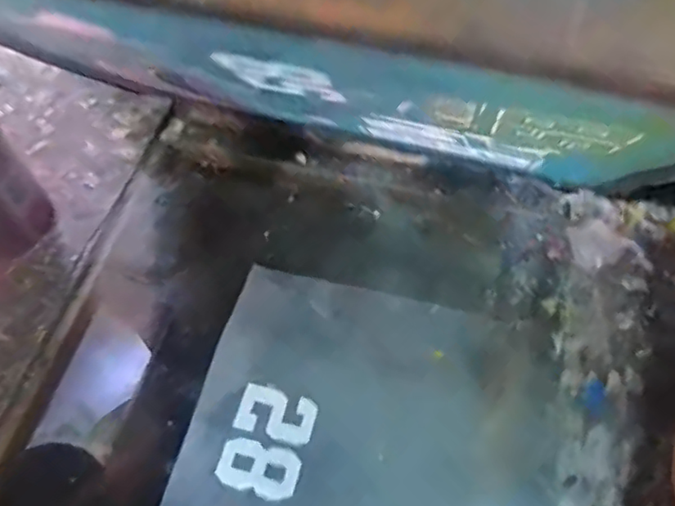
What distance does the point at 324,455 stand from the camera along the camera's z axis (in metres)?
0.585

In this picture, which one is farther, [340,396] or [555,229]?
[555,229]

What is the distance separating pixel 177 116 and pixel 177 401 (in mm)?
388

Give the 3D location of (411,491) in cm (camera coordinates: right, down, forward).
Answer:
(6.6, 21.4, 56.6)

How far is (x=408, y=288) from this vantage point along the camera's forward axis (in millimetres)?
675

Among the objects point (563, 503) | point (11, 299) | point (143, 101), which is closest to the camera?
point (563, 503)

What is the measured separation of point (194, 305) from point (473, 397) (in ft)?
1.014

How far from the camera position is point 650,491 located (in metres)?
0.558

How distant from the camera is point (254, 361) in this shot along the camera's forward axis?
626mm

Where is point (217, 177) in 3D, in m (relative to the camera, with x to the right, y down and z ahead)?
(-0.142, -0.090, 0.753)

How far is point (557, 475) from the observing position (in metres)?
0.565

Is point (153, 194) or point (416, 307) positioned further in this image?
point (153, 194)

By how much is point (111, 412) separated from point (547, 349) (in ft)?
2.246

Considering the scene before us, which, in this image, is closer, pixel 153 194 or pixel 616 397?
pixel 616 397

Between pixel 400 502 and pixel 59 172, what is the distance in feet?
1.794

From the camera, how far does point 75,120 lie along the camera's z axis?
0.813 m

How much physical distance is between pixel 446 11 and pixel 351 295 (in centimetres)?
45.1

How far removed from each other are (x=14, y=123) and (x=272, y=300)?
0.433m

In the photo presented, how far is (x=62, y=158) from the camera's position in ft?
2.575

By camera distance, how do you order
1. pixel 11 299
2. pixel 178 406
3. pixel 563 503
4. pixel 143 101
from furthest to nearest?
pixel 143 101 > pixel 11 299 > pixel 178 406 > pixel 563 503

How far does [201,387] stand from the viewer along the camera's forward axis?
612mm

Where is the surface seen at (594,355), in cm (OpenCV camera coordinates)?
(25.8, 10.3, 62.6)

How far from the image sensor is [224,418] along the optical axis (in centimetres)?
60.0
